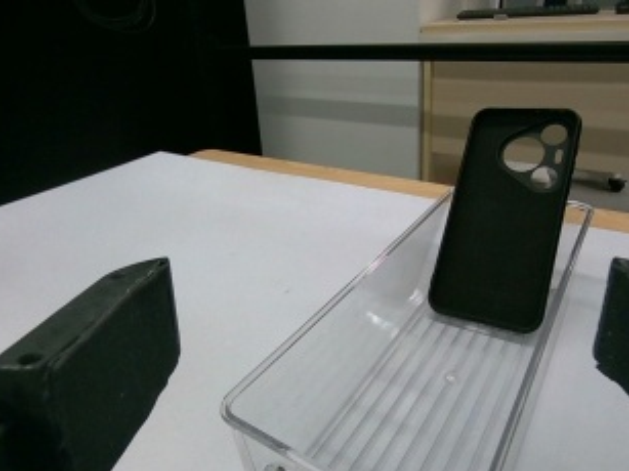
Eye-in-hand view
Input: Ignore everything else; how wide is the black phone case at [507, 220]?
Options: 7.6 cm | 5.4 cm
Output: 7.6 cm
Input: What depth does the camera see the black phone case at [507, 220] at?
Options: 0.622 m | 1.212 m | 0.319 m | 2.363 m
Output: 0.319 m
